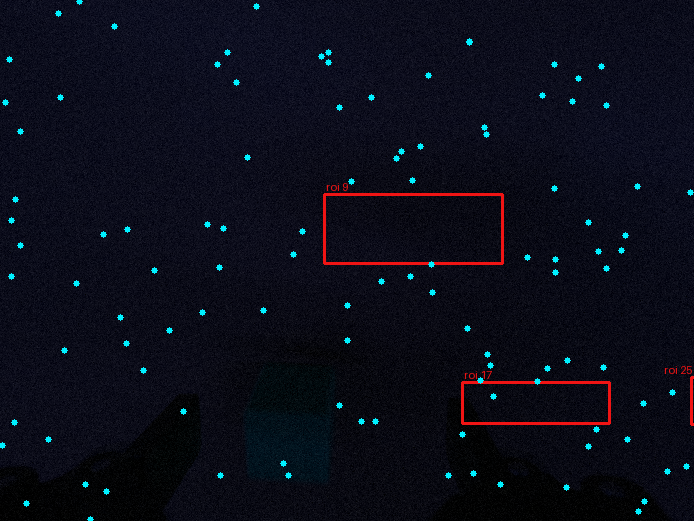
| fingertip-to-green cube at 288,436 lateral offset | Left by 0.014m. |
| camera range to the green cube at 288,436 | 0.167m. |
